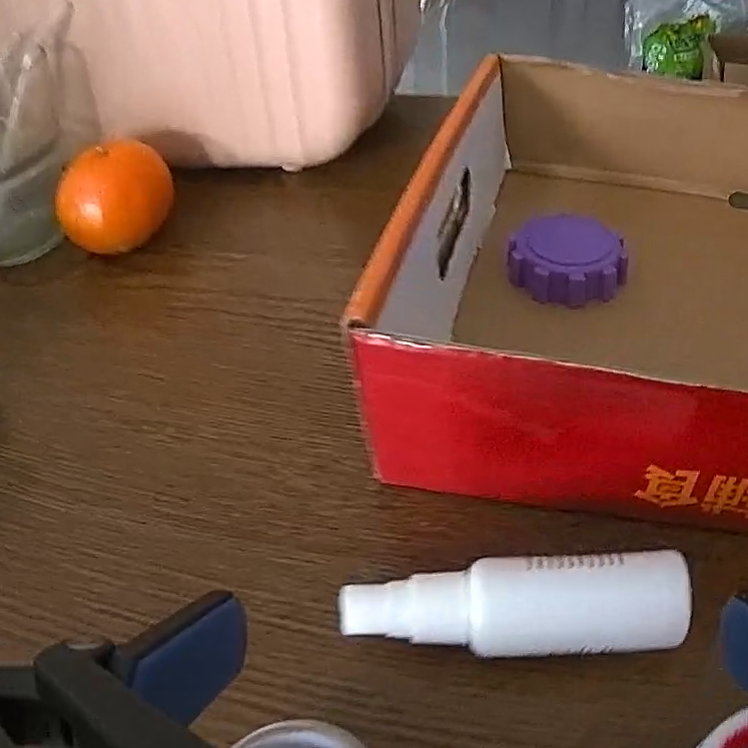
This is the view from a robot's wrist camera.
If a hook dragged the purple cap at (560, 258) horizontally until it lined up with the picture's centre, would it move left or right?

left

Because of the purple cap at (560, 258), which side of the frame is the safe lane, left or right?

left

